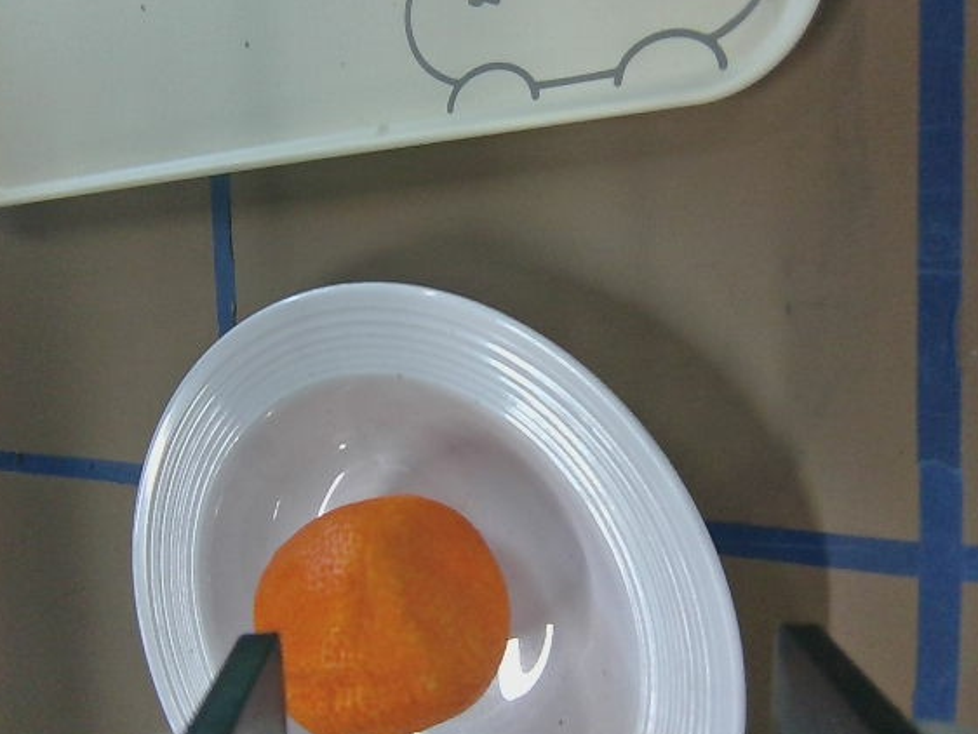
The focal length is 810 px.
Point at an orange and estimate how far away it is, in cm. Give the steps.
Pixel: (381, 599)
Opposite edges: (343, 506), (427, 727)
Span in pixels = √((427 − 343)² + (727 − 506)²) = 236 px
Real span ≈ 6.6 cm
Distance from the camera = focal length × real span / span in pixels = 810 × 6.6 / 236 = 22.7 cm
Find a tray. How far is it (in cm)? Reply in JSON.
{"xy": [96, 65], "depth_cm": 33.4}
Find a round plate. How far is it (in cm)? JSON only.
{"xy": [350, 392], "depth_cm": 26.5}
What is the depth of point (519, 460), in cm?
24.7
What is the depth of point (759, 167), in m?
0.223
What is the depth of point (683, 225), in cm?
23.4
